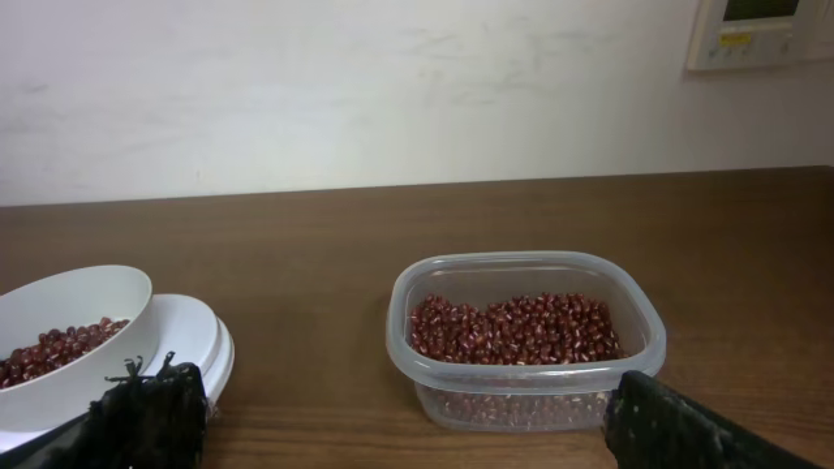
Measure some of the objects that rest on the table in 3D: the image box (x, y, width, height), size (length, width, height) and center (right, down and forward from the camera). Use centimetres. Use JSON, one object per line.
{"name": "clear plastic container", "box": [386, 251, 280, 182], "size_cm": [15.7, 11.7, 7.5], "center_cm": [6.4, 7.7, 28.3]}

